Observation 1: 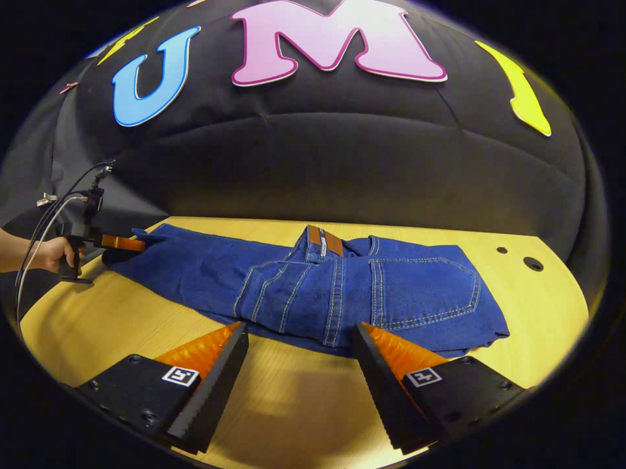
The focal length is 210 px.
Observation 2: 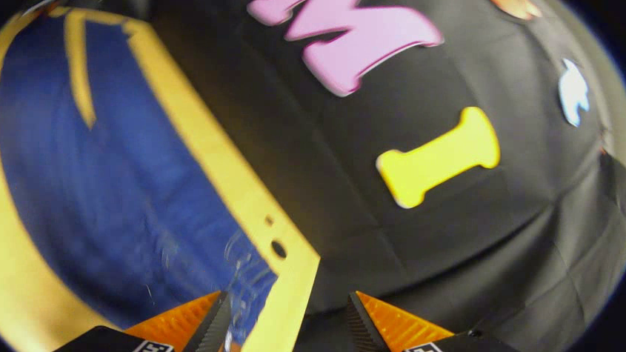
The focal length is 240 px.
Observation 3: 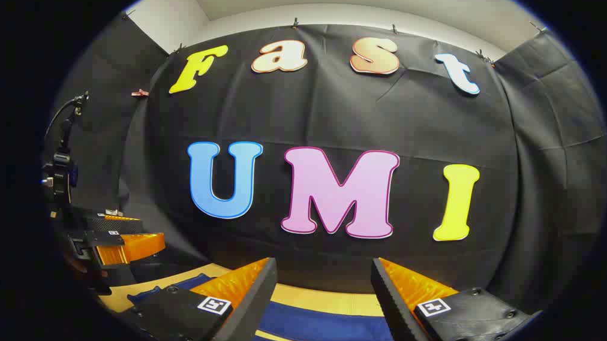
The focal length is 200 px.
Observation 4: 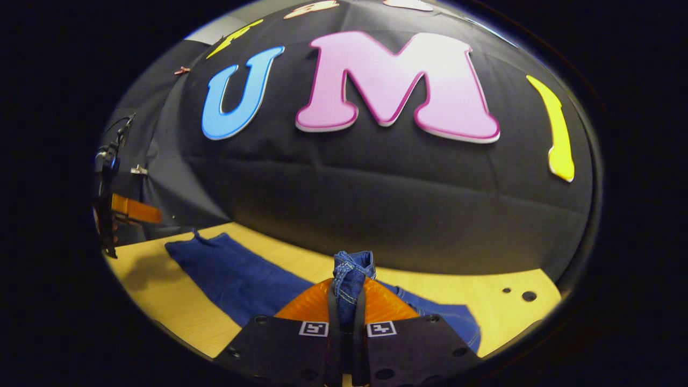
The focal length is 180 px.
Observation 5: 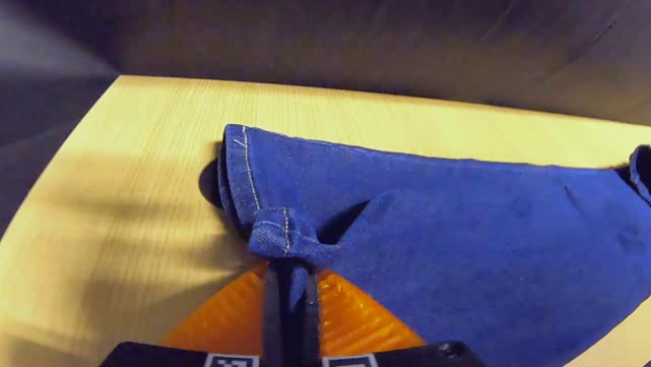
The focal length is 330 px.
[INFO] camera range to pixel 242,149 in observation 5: 19.6 cm
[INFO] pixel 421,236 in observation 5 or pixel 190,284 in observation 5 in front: Pixel 190,284 in observation 5
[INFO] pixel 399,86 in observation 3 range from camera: 58.4 cm
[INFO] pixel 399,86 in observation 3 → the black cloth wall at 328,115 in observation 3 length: 31.2 cm
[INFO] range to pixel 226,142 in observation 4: 39.1 cm
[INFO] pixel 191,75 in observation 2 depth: 51.3 cm
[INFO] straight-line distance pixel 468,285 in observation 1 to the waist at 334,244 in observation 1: 20.9 cm
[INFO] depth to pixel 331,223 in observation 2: 64.9 cm
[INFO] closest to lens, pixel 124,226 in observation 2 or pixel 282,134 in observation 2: Pixel 124,226 in observation 2
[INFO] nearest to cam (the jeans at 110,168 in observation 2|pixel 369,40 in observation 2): The jeans at 110,168 in observation 2
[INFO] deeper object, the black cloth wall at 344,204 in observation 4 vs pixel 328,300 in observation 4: The black cloth wall at 344,204 in observation 4
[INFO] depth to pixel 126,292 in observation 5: 14.6 cm
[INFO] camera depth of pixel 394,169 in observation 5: 22.6 cm
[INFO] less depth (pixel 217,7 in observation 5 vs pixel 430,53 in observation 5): Pixel 217,7 in observation 5
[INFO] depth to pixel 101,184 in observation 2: 23.4 cm
